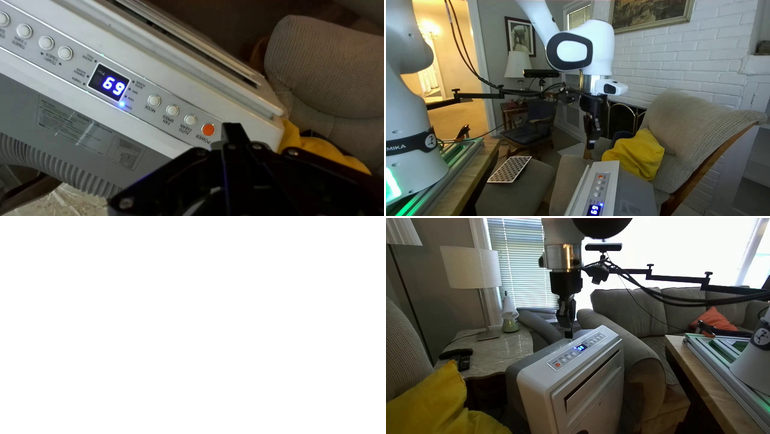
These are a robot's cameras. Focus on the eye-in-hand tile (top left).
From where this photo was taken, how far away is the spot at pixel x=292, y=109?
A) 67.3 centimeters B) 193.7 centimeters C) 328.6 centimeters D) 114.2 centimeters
A) 67.3 centimeters

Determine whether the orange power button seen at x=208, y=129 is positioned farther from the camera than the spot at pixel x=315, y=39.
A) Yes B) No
B) No

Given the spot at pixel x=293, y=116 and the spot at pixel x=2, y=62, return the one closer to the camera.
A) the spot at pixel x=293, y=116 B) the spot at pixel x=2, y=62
B) the spot at pixel x=2, y=62

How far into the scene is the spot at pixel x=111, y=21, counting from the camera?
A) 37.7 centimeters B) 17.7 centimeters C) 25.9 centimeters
C) 25.9 centimeters

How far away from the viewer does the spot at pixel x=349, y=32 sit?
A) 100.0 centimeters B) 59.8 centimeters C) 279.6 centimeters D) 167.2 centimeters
B) 59.8 centimeters

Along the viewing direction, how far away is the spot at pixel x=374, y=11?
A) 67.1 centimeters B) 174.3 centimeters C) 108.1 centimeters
A) 67.1 centimeters

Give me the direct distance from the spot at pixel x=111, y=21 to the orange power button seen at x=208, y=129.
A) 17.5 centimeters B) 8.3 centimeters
A) 17.5 centimeters

